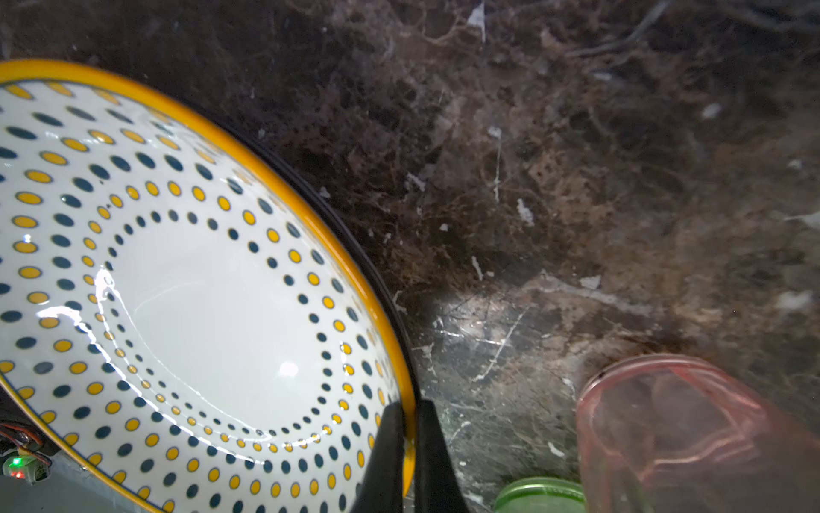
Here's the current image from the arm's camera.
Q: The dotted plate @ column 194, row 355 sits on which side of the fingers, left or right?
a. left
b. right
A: a. left
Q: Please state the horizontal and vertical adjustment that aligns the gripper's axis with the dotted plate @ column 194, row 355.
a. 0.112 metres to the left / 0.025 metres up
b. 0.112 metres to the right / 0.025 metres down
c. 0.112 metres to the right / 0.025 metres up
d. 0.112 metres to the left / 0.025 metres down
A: d. 0.112 metres to the left / 0.025 metres down
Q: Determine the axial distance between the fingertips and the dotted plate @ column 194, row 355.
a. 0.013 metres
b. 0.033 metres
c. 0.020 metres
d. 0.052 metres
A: d. 0.052 metres
